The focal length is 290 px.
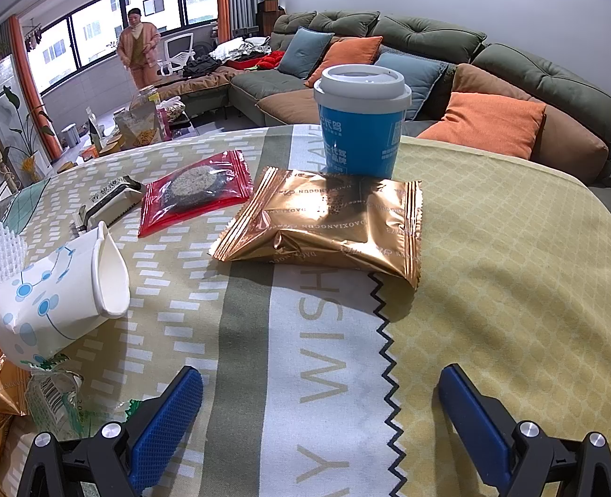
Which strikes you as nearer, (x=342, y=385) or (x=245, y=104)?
(x=342, y=385)

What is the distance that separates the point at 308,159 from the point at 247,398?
17.0 centimetres

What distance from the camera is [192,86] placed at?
185.6 cm

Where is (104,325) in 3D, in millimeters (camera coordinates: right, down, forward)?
(-109, 37, 124)

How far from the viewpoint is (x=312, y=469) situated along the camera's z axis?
79mm

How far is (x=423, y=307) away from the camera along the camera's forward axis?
0.123 m

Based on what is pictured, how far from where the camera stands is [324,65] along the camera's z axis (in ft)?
4.822

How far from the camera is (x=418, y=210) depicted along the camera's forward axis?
0.158 metres

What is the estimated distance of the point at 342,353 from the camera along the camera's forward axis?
0.364 feet

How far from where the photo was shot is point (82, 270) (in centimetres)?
9.2

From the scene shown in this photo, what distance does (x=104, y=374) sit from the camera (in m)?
0.105

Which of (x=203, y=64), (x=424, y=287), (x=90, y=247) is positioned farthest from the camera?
(x=203, y=64)

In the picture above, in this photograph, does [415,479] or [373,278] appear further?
[373,278]

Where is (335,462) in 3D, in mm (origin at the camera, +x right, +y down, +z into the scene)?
(10, 74, 80)

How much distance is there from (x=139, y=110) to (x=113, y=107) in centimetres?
373.2

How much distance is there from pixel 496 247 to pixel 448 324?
0.220ft

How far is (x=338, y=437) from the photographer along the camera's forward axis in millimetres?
87

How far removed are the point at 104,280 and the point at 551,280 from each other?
9.11 inches

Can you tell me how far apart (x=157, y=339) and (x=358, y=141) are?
15.5cm

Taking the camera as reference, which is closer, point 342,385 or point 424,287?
point 342,385

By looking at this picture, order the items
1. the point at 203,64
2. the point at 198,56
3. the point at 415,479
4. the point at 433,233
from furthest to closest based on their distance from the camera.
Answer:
the point at 198,56 > the point at 203,64 > the point at 433,233 > the point at 415,479

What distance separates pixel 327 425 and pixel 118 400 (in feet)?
0.311

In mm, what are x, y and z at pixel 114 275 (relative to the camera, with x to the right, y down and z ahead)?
(-83, 9, 105)
